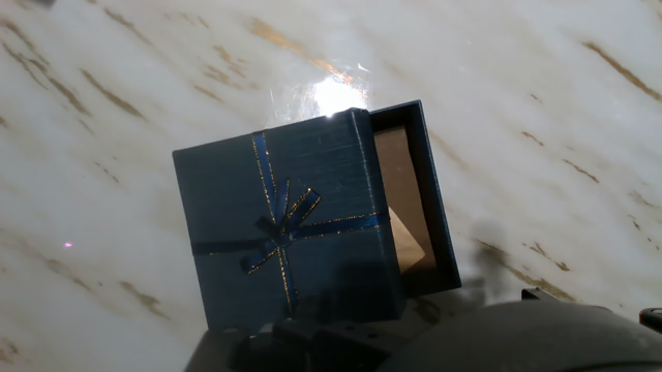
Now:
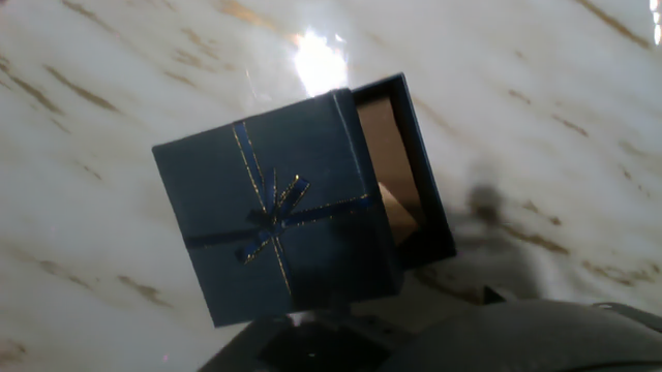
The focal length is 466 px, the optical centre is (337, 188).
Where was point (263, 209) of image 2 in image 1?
[272, 219]
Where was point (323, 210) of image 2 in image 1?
[331, 225]
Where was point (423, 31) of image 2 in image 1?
[442, 68]
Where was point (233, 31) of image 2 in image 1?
[261, 53]
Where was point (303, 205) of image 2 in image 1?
[312, 218]
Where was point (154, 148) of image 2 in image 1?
[174, 152]
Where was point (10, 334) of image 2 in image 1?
[6, 328]
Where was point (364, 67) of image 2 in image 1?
[383, 96]
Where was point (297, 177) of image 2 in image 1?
[309, 190]
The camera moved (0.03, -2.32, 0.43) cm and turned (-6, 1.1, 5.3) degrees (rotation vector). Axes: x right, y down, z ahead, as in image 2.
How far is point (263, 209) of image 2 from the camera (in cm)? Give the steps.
In image 1: (272, 219)
Lens distortion: small
With the camera's turn undone = (272, 219) rotated by (6, -1.1, -5.3) degrees = (264, 177)
Parallax in y = 177 - 209 = -32 px
Pixels from centre = 177 - 188 = -11 px
Depth = (focal length × move down - pixels from centre × move ahead) / parallax = (466 × (-2.32) - (-11) × 0.43) / (-32) = (-1081.12 - (-4.73)) / (-32) = -1076.39 / (-32) = 33.6 cm
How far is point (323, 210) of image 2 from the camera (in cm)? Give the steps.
In image 1: (331, 225)
Lens distortion: small
With the camera's turn undone = (331, 225) rotated by (6, -1.1, -5.3) degrees = (323, 177)
Parallax in y = 177 - 210 = -33 px
Pixels from centre = 177 - 188 = -11 px
Depth = (focal length × move down - pixels from centre × move ahead) / parallax = (466 × (-2.32) - (-11) × 0.43) / (-33) = (-1081.12 - (-4.73)) / (-33) = -1076.39 / (-33) = 32.6 cm
